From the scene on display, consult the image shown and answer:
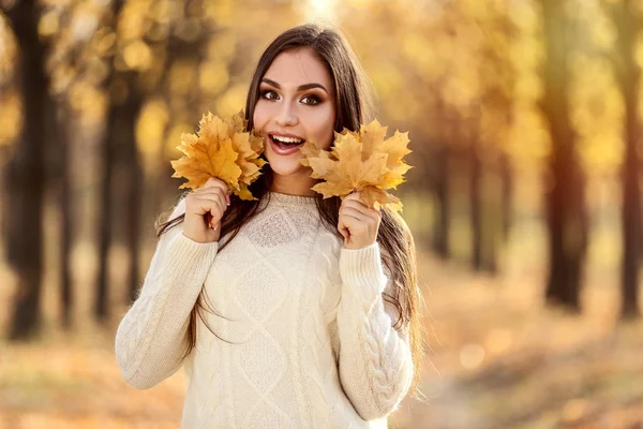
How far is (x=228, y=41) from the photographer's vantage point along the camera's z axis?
20125 mm

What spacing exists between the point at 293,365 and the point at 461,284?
24.4 m

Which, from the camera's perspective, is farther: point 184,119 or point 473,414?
point 184,119

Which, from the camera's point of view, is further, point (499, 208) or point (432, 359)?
point (499, 208)

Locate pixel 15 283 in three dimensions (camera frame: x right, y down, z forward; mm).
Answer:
(-4788, 1082, 14336)

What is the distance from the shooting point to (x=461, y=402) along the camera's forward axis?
11203 millimetres

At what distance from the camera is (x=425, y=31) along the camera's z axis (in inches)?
917

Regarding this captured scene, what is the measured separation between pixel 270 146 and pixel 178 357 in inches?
36.3

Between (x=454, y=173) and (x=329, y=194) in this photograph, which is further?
(x=454, y=173)

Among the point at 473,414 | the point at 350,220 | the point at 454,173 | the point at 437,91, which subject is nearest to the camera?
the point at 350,220

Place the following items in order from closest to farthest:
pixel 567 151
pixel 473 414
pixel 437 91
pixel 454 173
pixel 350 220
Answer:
pixel 350 220 < pixel 473 414 < pixel 567 151 < pixel 437 91 < pixel 454 173

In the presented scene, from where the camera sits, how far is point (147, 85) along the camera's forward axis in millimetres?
17188

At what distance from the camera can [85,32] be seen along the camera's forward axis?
50.5 ft

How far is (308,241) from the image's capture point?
3.67 meters

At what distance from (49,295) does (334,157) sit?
22.3m

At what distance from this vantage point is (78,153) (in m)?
38.3

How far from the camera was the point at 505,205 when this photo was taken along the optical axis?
31203 mm

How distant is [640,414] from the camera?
30.0ft

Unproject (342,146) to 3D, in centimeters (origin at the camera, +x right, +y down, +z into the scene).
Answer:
(8, -26, 346)

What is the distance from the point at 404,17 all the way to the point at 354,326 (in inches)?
838

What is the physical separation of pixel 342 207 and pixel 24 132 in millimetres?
10927

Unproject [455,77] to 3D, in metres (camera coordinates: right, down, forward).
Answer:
(3.44, -3.49, 23.41)

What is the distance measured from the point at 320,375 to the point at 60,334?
41.0 feet
